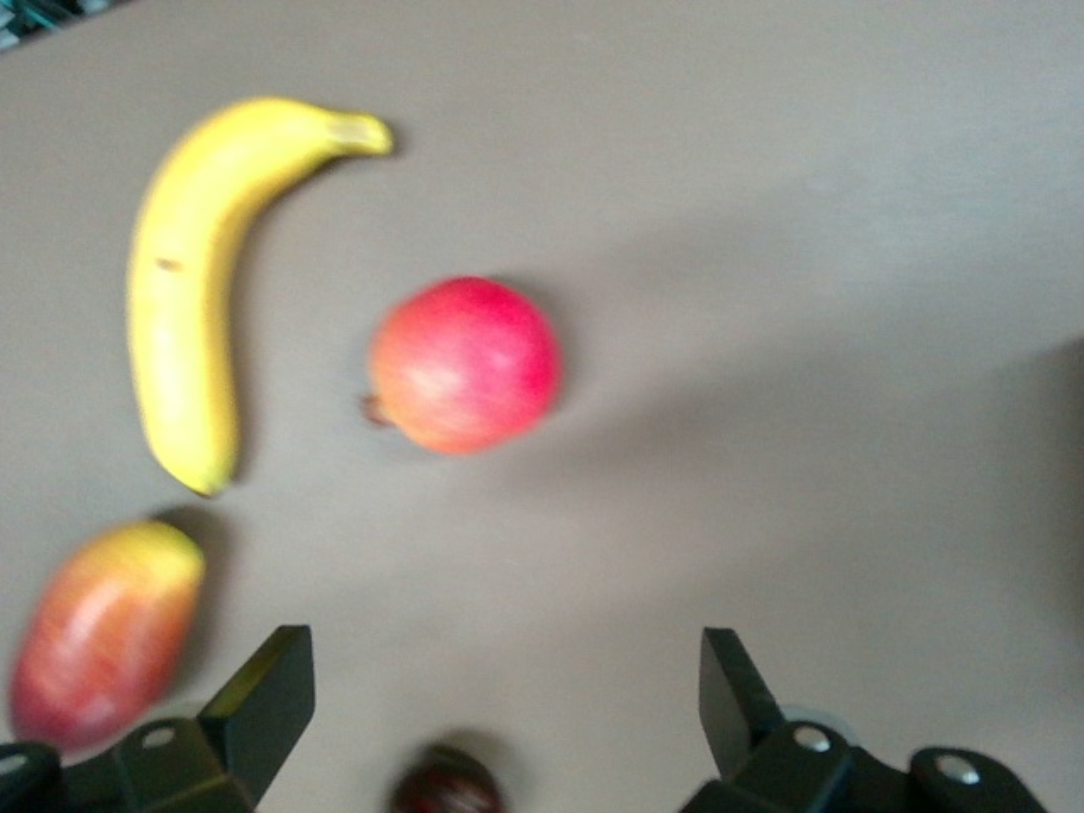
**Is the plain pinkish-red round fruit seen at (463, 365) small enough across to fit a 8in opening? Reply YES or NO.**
YES.

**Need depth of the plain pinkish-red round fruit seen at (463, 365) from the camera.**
About 9.8in.

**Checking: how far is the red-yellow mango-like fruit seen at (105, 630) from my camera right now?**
About 11.2in.

